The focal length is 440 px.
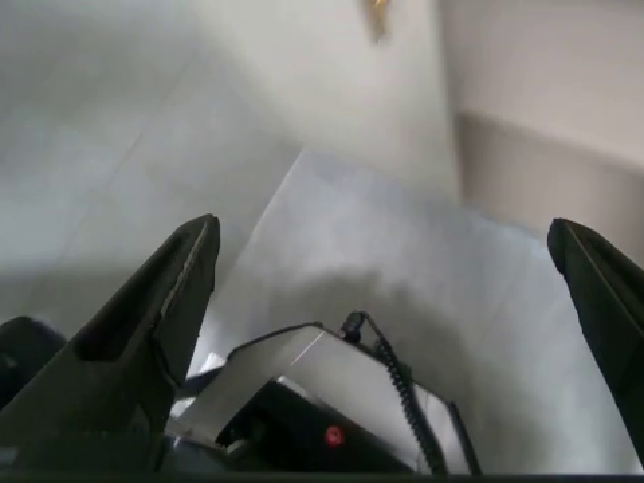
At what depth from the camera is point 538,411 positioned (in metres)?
0.763

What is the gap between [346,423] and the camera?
658mm

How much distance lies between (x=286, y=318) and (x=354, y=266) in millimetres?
190

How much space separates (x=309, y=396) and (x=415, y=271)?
36.2 centimetres

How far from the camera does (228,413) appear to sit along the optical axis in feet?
2.296

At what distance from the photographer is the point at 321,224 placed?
3.314ft

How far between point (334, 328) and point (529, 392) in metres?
0.398

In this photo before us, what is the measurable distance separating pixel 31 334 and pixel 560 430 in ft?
2.778

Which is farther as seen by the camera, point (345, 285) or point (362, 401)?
point (345, 285)

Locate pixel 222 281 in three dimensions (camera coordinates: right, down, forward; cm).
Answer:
(-23.0, 9.2, 103.4)

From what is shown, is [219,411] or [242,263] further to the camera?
[242,263]

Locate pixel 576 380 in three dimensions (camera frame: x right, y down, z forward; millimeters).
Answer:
(461, 253, 756)

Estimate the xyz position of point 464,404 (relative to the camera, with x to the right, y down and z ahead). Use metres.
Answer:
(0.270, 0.308, 0.805)

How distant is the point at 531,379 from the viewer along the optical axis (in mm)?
781

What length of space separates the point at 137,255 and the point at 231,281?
27.7 centimetres

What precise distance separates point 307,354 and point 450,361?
0.312 m

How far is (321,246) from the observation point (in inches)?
39.19

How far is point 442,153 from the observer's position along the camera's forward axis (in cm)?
41.8

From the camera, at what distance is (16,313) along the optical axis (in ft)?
2.230

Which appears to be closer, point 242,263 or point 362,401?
point 362,401

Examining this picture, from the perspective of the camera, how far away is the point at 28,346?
0.592m
